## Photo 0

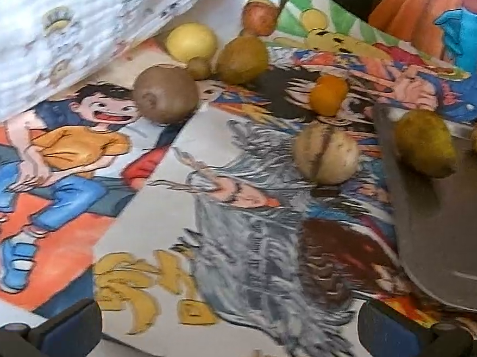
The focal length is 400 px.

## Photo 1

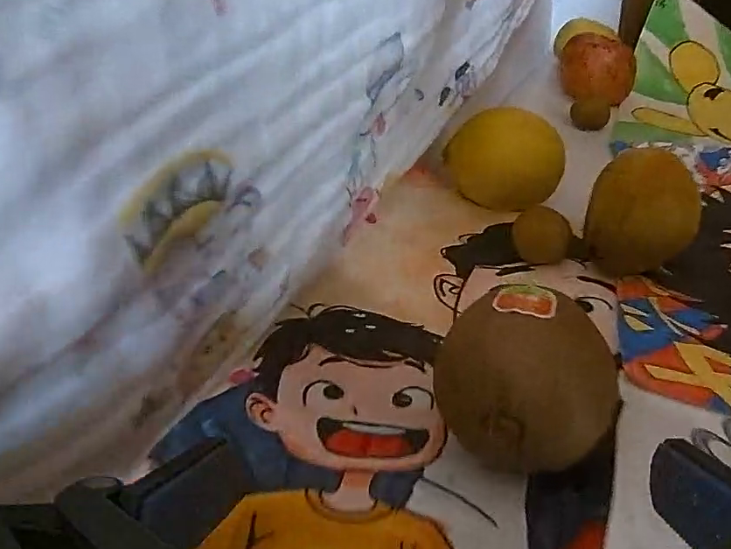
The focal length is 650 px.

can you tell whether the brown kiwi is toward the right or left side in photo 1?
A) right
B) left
A)
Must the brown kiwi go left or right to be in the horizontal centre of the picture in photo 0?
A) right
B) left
A)
